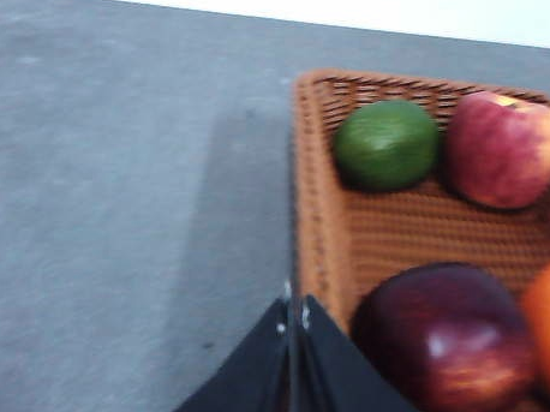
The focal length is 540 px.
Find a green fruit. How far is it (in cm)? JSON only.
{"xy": [387, 145], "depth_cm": 33.3}
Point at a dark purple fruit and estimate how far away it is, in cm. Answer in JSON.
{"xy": [447, 338], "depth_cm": 19.2}
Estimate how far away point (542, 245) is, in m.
0.339
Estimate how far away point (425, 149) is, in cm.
34.8
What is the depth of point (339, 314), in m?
0.198
